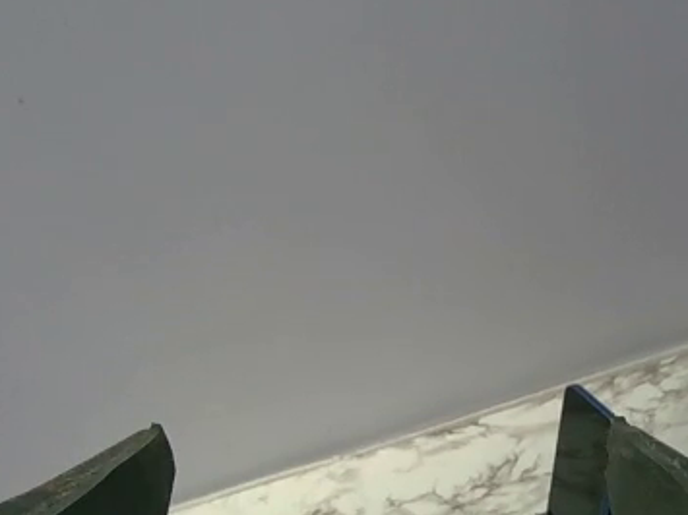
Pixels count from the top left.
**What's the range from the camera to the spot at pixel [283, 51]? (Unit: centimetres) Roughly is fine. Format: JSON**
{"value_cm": 66}

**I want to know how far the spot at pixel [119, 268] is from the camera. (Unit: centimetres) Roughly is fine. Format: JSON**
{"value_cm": 77}

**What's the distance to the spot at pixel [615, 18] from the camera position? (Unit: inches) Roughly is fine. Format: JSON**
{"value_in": 25}

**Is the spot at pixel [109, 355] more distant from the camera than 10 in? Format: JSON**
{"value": true}

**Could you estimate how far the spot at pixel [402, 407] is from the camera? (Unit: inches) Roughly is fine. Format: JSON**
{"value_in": 34}

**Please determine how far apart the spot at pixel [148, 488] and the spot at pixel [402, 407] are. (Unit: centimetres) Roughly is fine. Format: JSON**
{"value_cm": 75}

